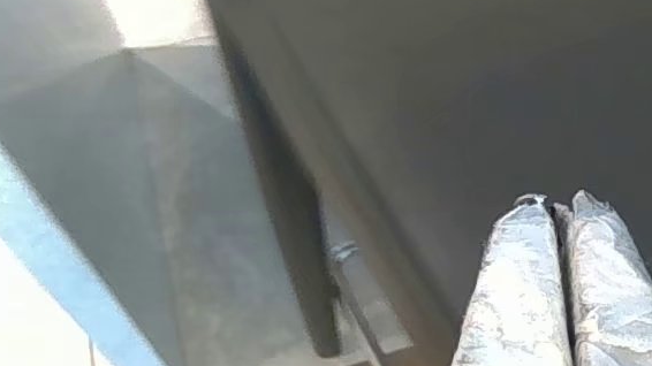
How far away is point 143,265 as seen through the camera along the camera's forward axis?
2.779ft

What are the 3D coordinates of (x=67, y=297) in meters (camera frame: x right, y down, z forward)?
(-0.208, 0.097, 0.671)

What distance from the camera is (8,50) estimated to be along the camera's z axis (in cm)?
63.6

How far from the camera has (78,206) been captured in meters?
0.683

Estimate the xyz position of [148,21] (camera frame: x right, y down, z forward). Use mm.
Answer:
(-268, -251, 1302)

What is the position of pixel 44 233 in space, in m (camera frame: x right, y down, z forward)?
(-0.202, 0.039, 0.607)

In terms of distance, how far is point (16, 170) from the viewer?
56.0cm

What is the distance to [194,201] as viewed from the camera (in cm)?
105.3

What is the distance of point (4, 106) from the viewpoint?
0.578 meters

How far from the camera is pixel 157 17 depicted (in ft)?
4.278

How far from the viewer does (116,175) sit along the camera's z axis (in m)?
0.874

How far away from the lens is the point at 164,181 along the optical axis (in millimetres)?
1085
